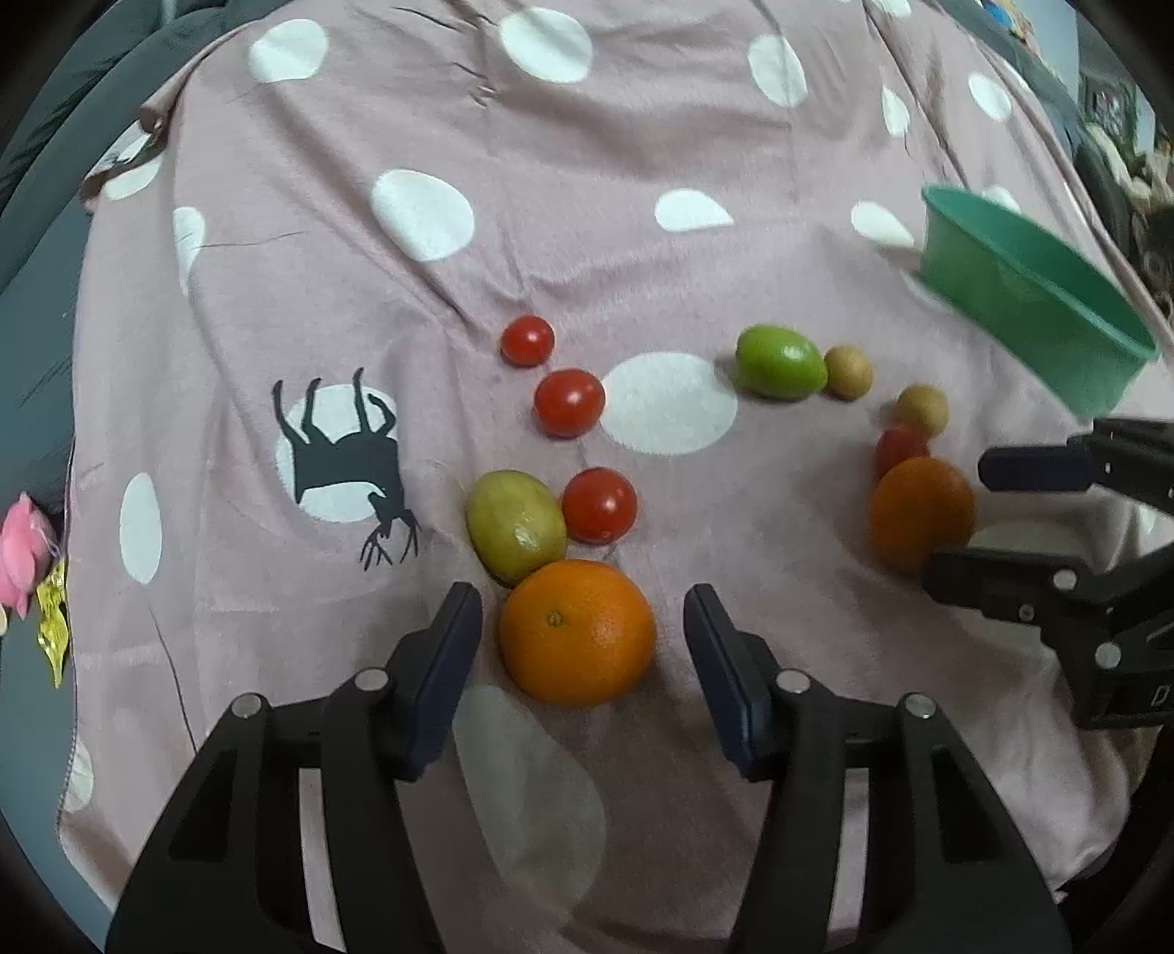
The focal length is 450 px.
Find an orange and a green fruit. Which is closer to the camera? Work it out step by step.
Orange: pixel (577, 627), depth ≈ 11.5 cm
Green fruit: pixel (515, 525), depth ≈ 14.7 cm
Compare the depths: 11.5 < 14.7
Closer to the camera: orange
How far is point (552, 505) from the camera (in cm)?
15.5
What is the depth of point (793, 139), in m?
0.281
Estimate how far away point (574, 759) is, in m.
0.114
